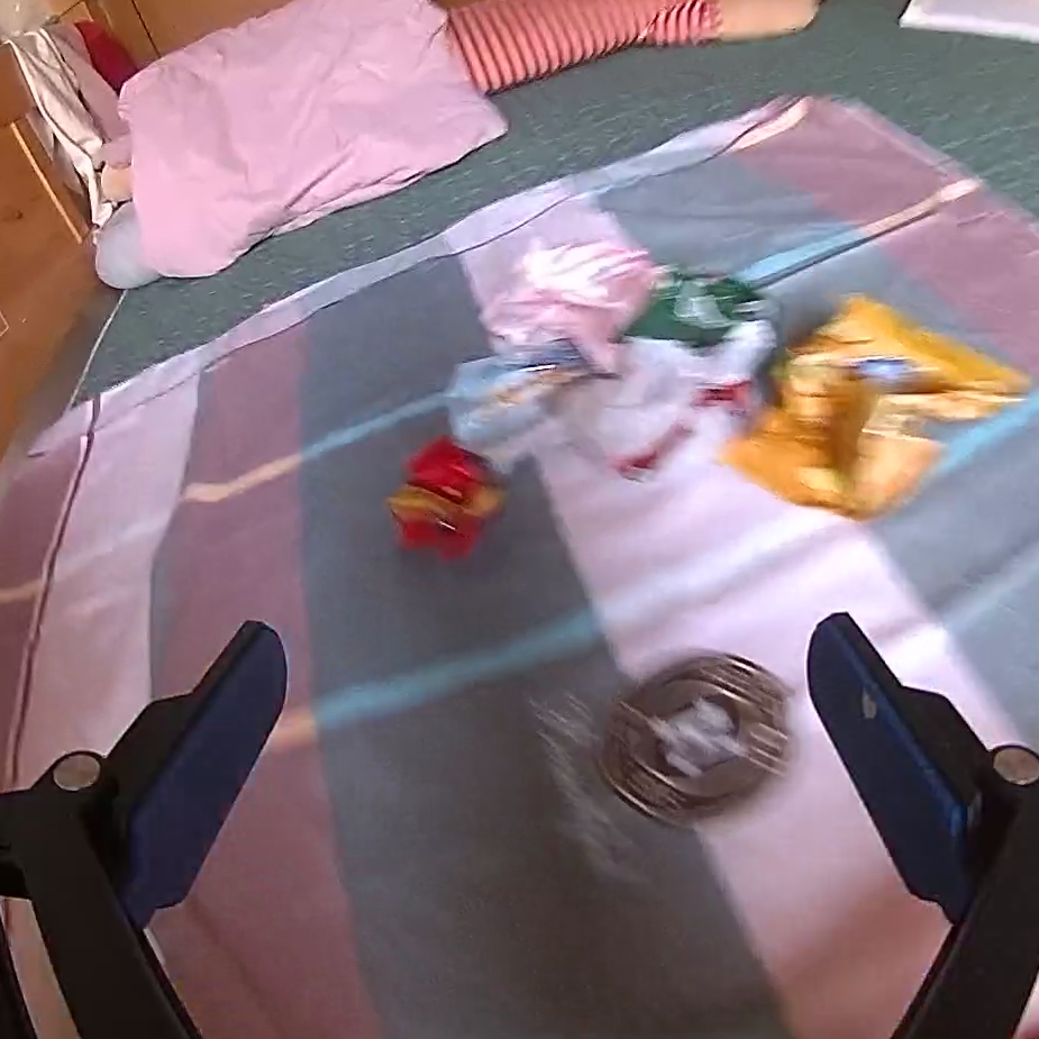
Flicking between left and right images of a stereo camera here, which would appear to jump less: the striped stuffed toy or the yellow wrapper at (872,410)?
A) the striped stuffed toy B) the yellow wrapper
-> A)
To move the yellow wrapper at (872,410) off the picture by the shortest route, should it be slid right or left?
A) right B) left
-> A)
Scanning the photo from its right edge to its left, does the centre come before or after the round metal disc?
A) before B) after
-> B)
To focus on the round metal disc instead of the striped stuffed toy, should a photographer set the lens farther or nearer?
A) nearer B) farther
-> A)
If the red wrapper at (447,500) and the round metal disc were packed into a tray keeping their left-to-right order from the photo, which end would the round metal disc go in, left or right?
A) right B) left
-> A)
If the picture were rotated 270 degrees clockwise, would the yellow wrapper at (872,410) appear below or above the striped stuffed toy?
A) below B) above
-> B)
